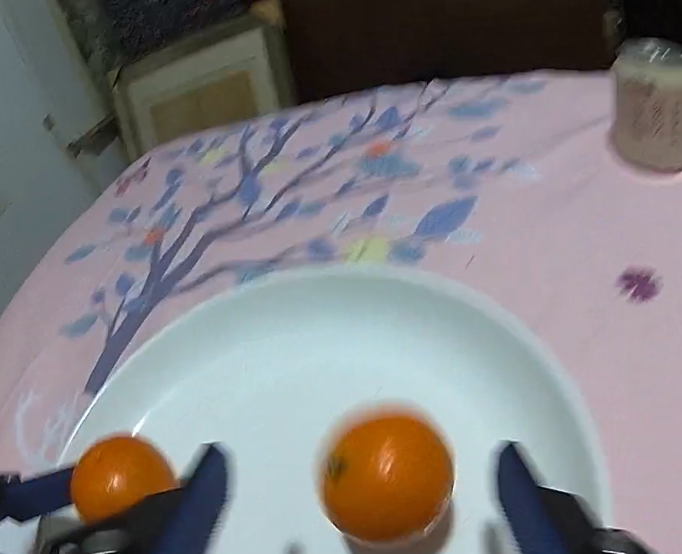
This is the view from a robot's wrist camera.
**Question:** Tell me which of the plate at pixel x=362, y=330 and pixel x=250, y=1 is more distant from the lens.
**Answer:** pixel x=250, y=1

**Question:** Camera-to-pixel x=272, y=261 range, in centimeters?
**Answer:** 33.1

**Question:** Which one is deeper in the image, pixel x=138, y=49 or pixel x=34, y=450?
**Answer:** pixel x=138, y=49

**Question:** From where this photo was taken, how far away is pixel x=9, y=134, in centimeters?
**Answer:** 108.8

